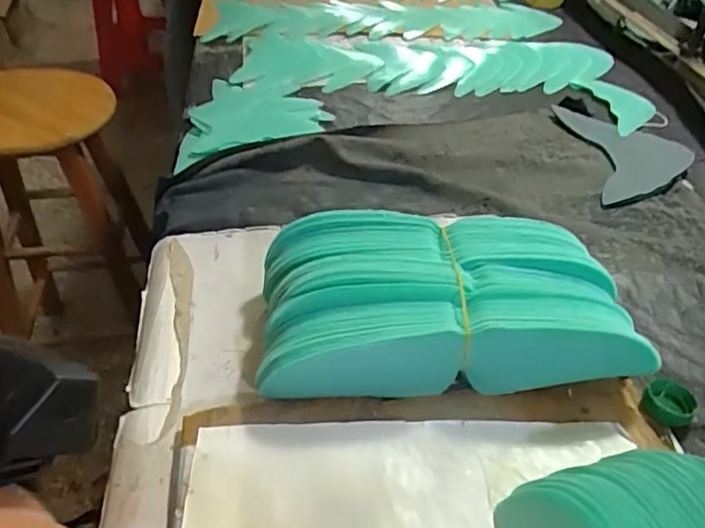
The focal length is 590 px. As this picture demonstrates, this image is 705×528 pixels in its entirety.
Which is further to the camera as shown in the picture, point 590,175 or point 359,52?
point 359,52

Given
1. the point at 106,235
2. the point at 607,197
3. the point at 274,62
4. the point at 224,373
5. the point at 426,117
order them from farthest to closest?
1. the point at 106,235
2. the point at 274,62
3. the point at 426,117
4. the point at 607,197
5. the point at 224,373

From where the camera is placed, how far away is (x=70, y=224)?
1.717 m

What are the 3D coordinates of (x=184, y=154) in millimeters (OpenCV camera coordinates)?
(-160, -104, 577)

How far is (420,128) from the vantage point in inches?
24.40

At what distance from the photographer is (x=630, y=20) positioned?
2.678 ft

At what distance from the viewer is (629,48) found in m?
0.880

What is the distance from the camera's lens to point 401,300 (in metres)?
0.362

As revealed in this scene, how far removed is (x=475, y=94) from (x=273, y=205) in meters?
0.317

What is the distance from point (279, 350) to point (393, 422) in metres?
0.080

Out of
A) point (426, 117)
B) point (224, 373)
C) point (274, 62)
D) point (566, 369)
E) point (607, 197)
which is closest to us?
point (566, 369)

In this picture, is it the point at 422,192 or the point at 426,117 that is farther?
the point at 426,117

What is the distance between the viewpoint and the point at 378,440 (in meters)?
0.348

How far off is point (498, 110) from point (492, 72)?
0.053 meters

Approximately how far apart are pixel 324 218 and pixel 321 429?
0.144m

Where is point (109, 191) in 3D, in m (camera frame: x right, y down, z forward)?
(-0.477, -0.143, 1.201)

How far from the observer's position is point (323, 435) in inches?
13.77

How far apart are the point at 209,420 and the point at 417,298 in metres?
0.144

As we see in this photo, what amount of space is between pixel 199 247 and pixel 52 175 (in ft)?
5.236

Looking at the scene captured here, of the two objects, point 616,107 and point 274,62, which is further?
point 274,62

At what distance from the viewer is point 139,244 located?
51.53 inches

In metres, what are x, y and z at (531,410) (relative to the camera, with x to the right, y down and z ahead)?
(0.113, 0.092, 0.367)

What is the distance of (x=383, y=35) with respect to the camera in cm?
82.3
